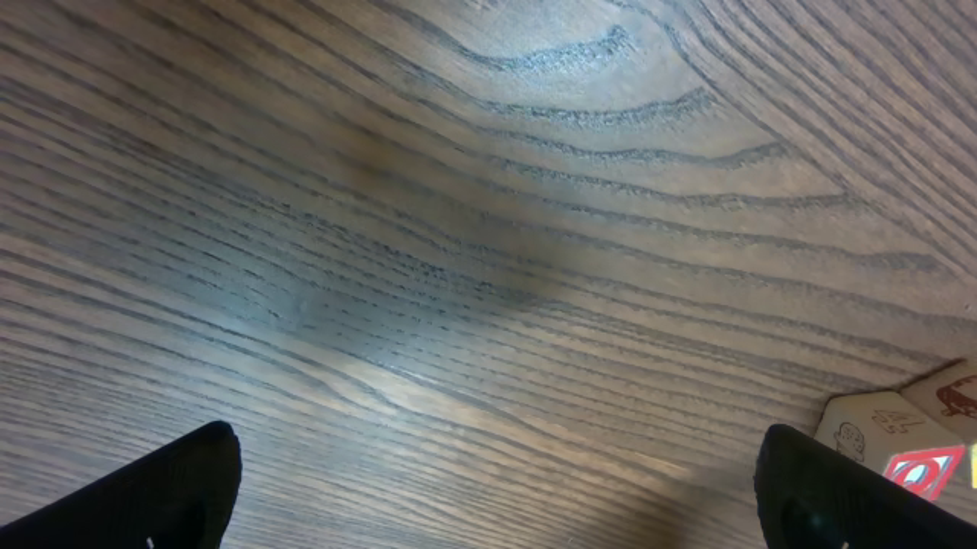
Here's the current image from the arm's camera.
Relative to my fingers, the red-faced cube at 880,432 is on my right.
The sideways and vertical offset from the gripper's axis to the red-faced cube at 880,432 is 14.6 centimeters right and 6.1 centimeters down.
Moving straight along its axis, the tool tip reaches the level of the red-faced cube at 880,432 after 6.8 centimeters.
